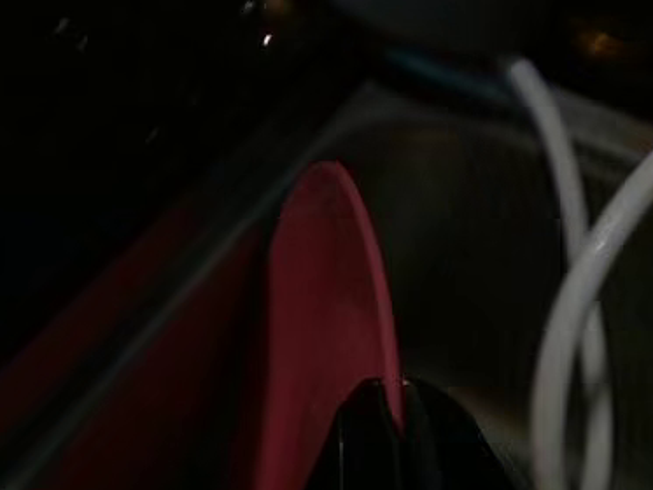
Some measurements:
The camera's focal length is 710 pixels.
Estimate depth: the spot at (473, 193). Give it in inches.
Approximately 13.3 inches
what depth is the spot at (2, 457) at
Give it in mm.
Approximately 165 millimeters
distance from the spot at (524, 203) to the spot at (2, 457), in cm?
Approximately 25.0 centimeters
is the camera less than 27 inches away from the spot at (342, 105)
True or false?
True
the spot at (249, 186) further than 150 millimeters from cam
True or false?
True
